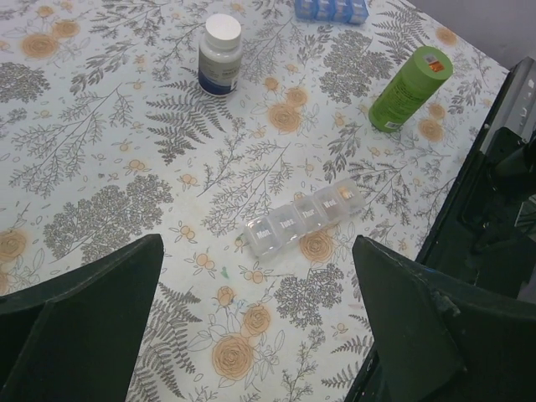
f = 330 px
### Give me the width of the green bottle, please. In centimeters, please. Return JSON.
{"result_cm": 4.7}

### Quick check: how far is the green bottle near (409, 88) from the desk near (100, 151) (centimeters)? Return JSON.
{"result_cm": 36.0}

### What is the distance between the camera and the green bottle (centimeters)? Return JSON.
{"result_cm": 38.1}

